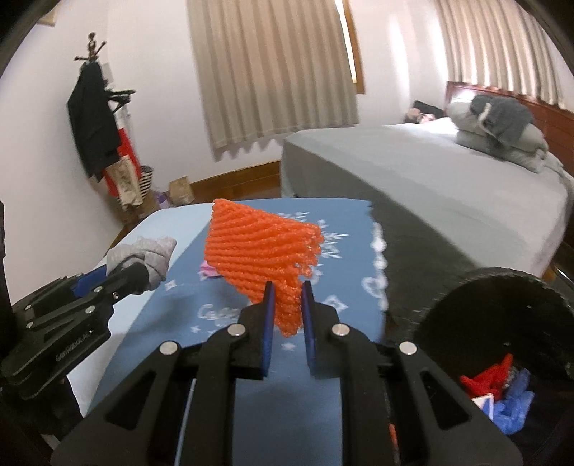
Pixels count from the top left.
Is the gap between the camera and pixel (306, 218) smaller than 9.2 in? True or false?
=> false
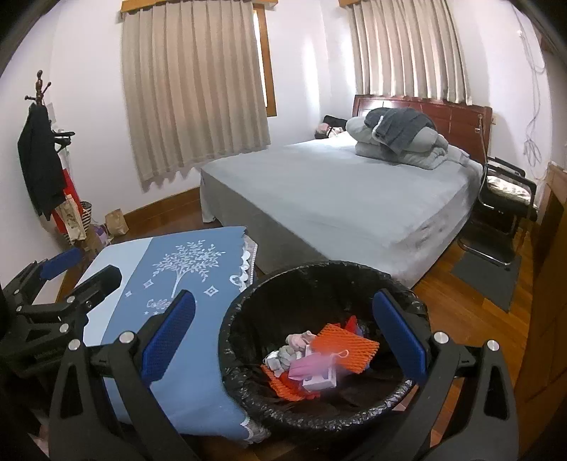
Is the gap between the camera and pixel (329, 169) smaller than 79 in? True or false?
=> true
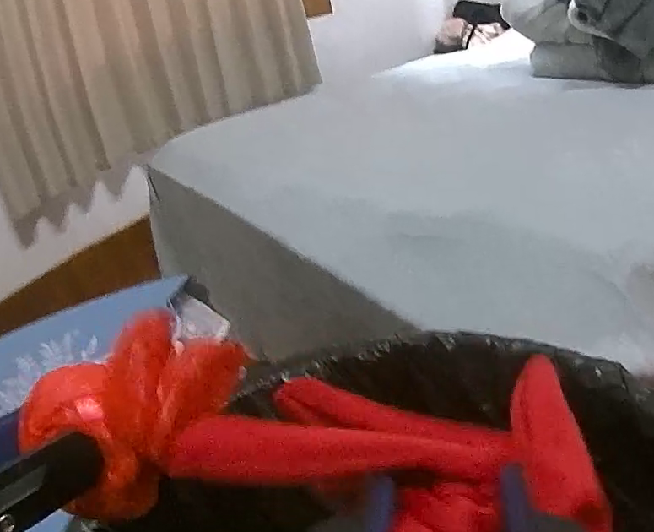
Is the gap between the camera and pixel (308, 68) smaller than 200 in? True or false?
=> true
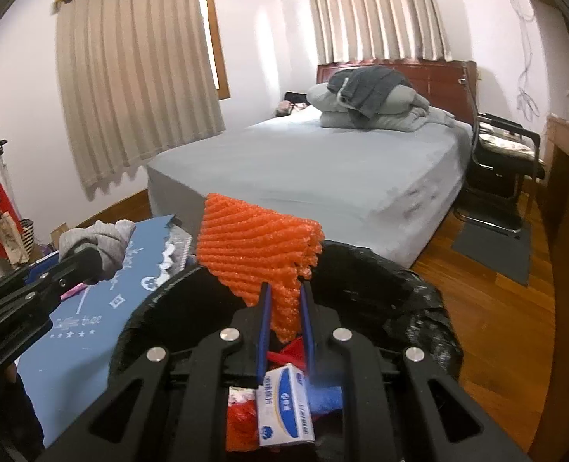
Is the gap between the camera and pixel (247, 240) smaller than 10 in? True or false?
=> true
